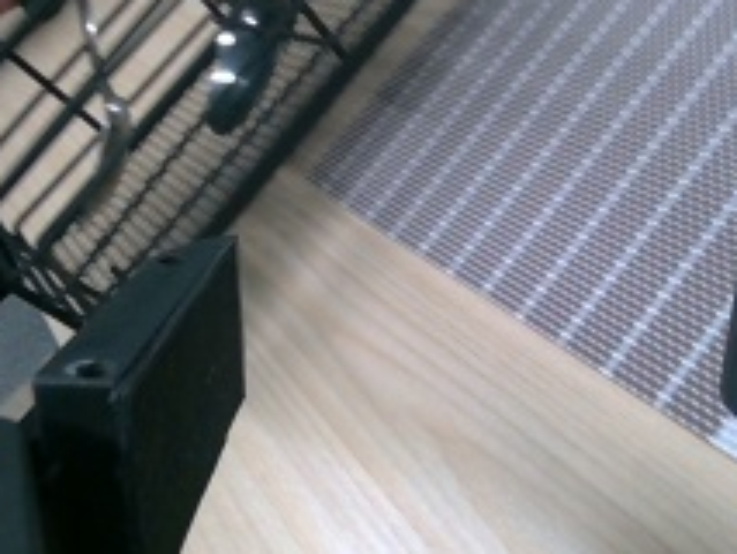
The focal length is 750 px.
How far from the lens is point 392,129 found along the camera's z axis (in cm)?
23.0

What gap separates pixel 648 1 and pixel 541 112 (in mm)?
42

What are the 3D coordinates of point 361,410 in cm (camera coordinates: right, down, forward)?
(-0.1, 3.1, 18.0)

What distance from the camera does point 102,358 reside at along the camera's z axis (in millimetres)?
69

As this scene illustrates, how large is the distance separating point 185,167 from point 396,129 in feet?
0.31

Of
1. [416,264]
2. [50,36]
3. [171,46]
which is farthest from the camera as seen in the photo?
[50,36]

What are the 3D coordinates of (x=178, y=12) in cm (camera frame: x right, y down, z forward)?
(-9.7, -13.6, 38.2)

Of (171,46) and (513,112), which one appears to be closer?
(513,112)

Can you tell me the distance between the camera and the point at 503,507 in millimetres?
148

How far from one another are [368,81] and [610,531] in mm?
167

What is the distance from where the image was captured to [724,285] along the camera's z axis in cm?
14.4

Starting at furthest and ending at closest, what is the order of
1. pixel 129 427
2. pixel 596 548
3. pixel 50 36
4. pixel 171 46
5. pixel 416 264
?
pixel 50 36
pixel 171 46
pixel 416 264
pixel 596 548
pixel 129 427

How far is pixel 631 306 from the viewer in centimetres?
15.3

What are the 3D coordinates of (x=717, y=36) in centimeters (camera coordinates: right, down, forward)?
(8.5, -5.9, 17.5)

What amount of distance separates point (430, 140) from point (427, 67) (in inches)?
1.32

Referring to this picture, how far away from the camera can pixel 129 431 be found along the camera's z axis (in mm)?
66

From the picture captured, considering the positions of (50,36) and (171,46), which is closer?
(171,46)

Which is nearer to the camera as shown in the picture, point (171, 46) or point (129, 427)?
point (129, 427)

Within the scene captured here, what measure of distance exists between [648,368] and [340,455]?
73mm

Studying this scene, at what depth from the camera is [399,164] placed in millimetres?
219

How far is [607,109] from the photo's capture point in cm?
18.3

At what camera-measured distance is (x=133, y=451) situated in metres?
0.07

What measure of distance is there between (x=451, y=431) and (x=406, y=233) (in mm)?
60
